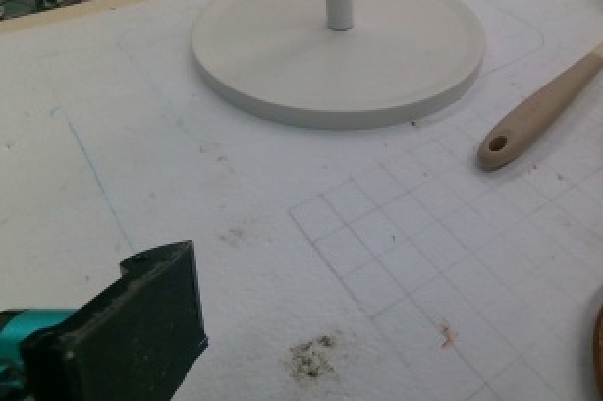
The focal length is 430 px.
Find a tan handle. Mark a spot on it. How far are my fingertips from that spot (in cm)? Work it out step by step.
Where the fingertips would meet: pixel (397, 263), depth ≈ 11.4 cm
Tan handle: pixel (513, 134), depth ≈ 23.4 cm
Forward = object depth − fingertip depth = 23.4 − 11.4 = 12.0 cm
Right of the fingertips ≈ 7.4 cm
Down from the fingertips ≈ -6.3 cm
Distance = √(forward² + right² + down²) = √(12.0² + 7.4² + (-6.3)²) = 15.4 cm
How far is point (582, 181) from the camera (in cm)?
23.5
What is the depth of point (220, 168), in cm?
23.2
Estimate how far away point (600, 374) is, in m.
0.157
